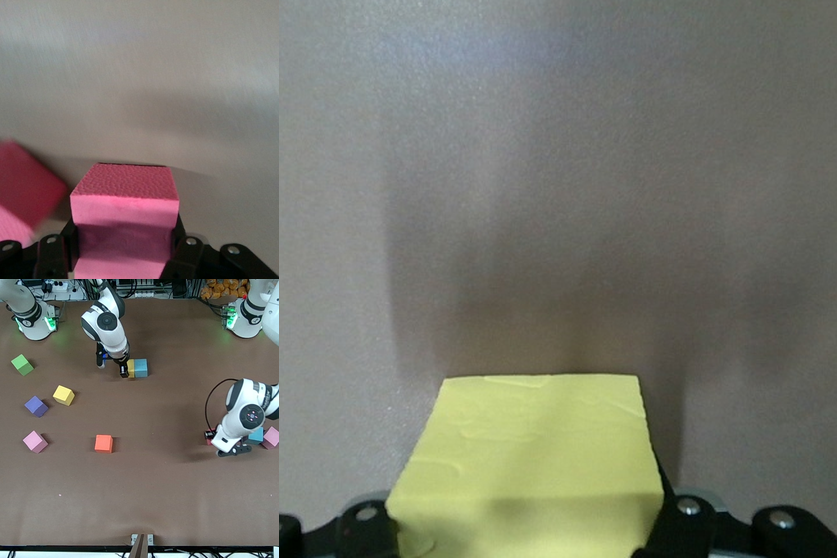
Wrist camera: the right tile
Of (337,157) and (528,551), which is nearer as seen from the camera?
(528,551)

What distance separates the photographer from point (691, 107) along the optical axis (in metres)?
0.146

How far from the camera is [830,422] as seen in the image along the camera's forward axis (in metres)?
0.170

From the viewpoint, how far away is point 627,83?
14.4 centimetres

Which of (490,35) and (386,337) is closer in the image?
(490,35)

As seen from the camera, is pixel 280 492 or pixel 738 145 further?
pixel 280 492

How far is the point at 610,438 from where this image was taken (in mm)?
129

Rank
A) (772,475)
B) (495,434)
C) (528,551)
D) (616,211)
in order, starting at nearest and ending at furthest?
(528,551) < (495,434) < (616,211) < (772,475)

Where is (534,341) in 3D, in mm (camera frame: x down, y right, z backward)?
(20, -7, -162)

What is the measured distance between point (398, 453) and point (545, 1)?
0.150m

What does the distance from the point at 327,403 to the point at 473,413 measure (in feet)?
0.187

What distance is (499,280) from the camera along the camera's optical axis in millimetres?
158

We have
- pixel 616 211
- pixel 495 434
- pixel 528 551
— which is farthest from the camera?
pixel 616 211

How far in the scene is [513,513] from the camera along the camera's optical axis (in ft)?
0.355

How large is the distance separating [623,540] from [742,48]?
13.5 centimetres

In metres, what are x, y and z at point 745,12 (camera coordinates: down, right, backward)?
(-0.077, 0.054, -0.140)

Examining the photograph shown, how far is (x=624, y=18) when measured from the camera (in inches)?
5.52

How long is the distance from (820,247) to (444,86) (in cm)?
12.7

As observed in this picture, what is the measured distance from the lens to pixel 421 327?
0.161 meters

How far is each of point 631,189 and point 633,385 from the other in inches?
2.43

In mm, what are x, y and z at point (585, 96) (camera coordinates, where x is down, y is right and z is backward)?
(-54, 8, -145)

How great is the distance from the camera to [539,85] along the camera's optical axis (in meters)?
0.144

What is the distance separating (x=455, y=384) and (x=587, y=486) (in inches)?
2.53
